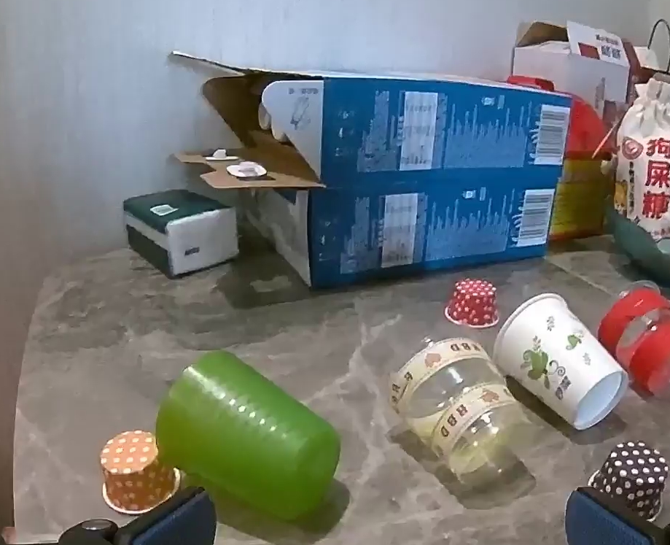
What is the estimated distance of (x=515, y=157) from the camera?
568mm

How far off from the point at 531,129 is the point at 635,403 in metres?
0.331

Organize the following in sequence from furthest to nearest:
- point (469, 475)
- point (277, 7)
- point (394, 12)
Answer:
point (394, 12) → point (277, 7) → point (469, 475)

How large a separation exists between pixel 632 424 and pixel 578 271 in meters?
0.295

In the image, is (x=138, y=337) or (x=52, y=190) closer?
(x=138, y=337)

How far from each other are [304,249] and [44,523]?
34.6cm

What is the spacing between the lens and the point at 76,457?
0.313 metres

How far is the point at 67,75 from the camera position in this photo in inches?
22.54

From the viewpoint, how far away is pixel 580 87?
2.501ft

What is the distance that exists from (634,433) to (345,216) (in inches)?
12.58

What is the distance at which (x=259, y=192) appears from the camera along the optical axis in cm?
62.3

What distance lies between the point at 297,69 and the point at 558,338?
1.723 feet

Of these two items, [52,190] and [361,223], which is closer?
[361,223]

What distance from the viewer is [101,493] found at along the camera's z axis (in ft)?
0.933

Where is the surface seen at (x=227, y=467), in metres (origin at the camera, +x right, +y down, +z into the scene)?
(-0.055, 0.095, 0.256)

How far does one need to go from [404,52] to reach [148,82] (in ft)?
1.202

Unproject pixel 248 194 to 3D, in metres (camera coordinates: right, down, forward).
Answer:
(-0.106, -0.097, 0.660)

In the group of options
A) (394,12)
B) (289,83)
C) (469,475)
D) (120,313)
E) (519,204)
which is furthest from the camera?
(394,12)

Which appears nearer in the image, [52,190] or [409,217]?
[409,217]

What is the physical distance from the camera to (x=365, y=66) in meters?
0.743

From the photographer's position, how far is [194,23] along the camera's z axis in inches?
24.44

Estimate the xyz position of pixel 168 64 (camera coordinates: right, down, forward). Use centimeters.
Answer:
(-21.0, -26.5, 62.7)

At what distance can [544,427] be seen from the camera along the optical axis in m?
0.337
